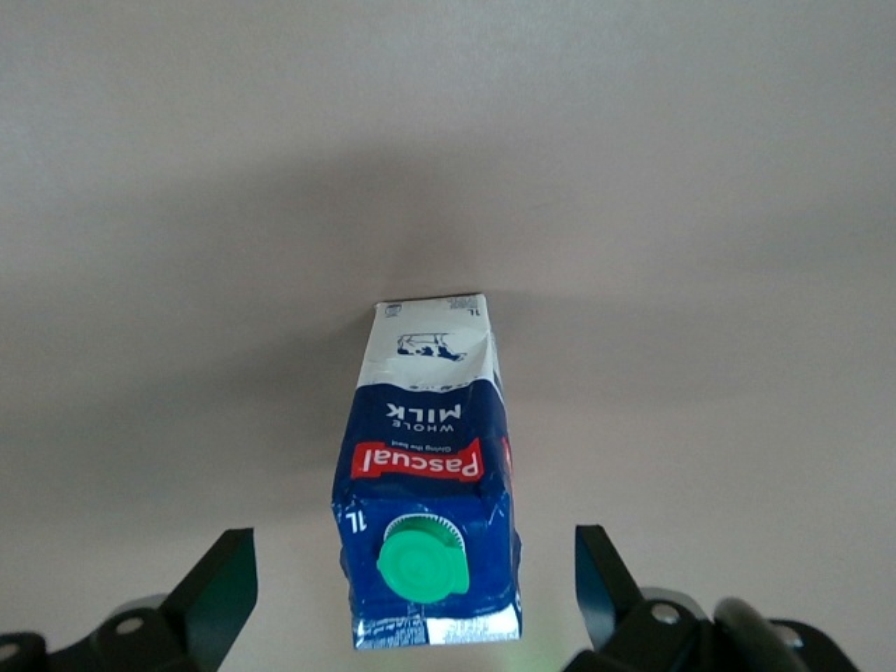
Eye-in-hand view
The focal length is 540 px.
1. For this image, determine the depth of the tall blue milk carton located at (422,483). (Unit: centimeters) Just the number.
21.6
